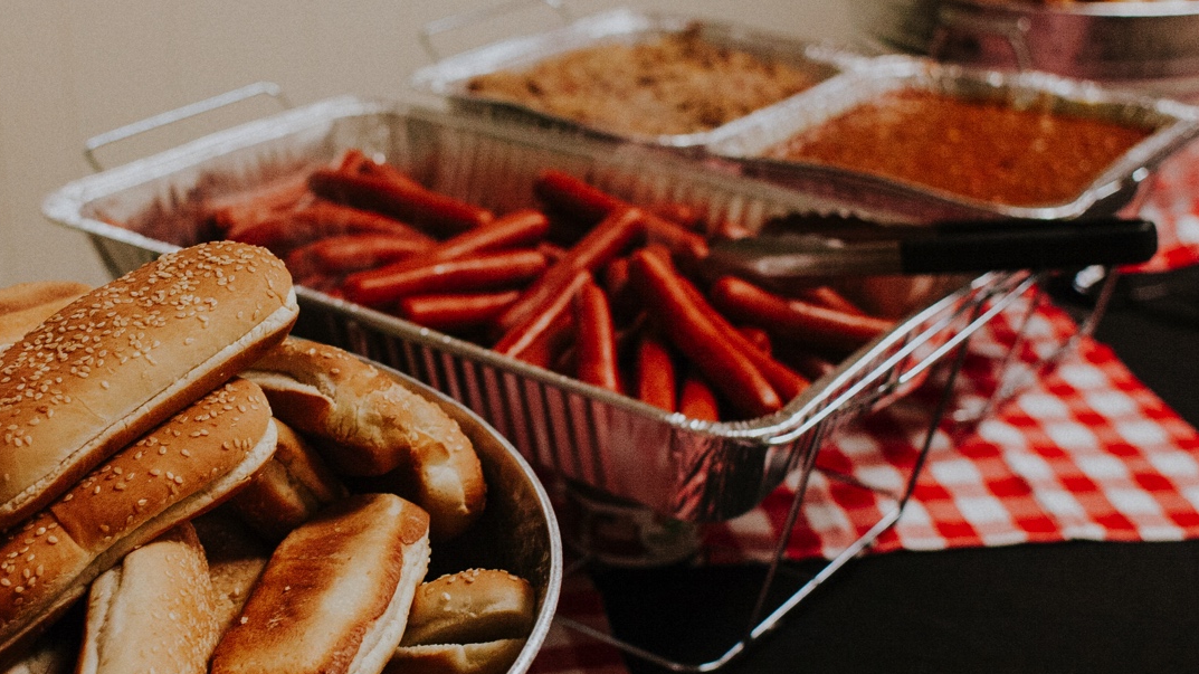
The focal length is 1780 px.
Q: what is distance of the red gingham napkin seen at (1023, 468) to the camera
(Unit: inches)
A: roughly 42.5 in
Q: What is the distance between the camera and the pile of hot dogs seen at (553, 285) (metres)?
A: roughly 0.960 m
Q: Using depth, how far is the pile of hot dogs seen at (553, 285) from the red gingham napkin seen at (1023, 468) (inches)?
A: roughly 13.3 in
